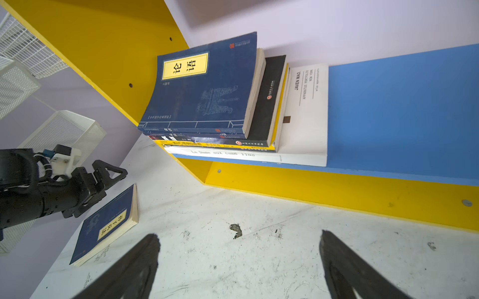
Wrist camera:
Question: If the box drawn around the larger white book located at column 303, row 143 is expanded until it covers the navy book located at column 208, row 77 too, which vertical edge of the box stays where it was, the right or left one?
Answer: right

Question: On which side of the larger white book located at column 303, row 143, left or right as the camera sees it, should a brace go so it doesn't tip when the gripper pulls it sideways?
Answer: left

